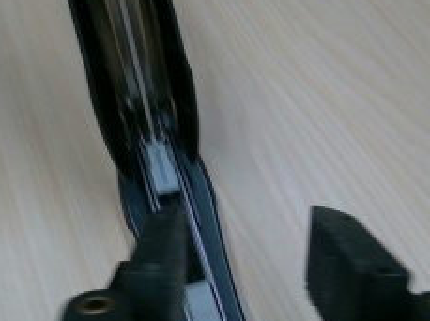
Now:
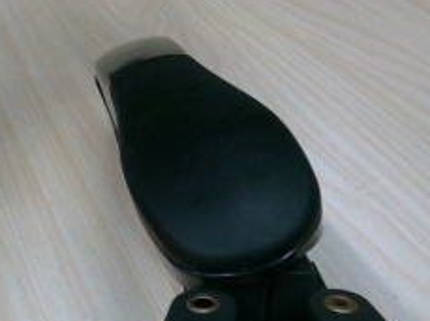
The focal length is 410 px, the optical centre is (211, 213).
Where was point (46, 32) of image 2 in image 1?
[49, 29]
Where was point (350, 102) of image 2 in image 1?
[380, 195]
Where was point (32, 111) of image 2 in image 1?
[25, 133]
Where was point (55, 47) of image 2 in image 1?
[58, 52]
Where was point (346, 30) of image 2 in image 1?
[387, 103]
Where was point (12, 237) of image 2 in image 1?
out of view
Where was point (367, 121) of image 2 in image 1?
[394, 222]
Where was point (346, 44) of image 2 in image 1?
[385, 120]
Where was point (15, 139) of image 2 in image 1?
[2, 167]
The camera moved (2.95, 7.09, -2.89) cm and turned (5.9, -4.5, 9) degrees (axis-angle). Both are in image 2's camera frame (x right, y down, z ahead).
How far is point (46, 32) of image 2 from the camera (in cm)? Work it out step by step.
In image 1: (49, 29)
Lens distortion: small
Corrected for the turn = (49, 29) rotated by (-5.9, 4.5, -9) degrees = (68, 105)
Disparity in y = 105 - 32 = 73 px
Pixels from centre = 105 - 213 = -108 px
Depth = (focal length × move down - pixels from centre × move ahead) / disparity = (410 × 7.09 - (-108) × (-2.89)) / 73 = (2906.9 - 312.12) / 73 = 2594.78 / 73 = 35.5 cm
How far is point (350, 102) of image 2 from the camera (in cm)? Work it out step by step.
In image 1: (380, 195)
Lens distortion: small
Corrected for the turn = (380, 195) rotated by (-5.9, 4.5, -9) degrees = (417, 208)
Disparity in y = 208 - 102 = 106 px
Pixels from centre = 208 - 213 = -5 px
Depth = (focal length × move down - pixels from centre × move ahead) / disparity = (410 × 7.09 - (-5) × (-2.89)) / 106 = (2906.9 - 14.45) / 106 = 2892.45 / 106 = 27.3 cm
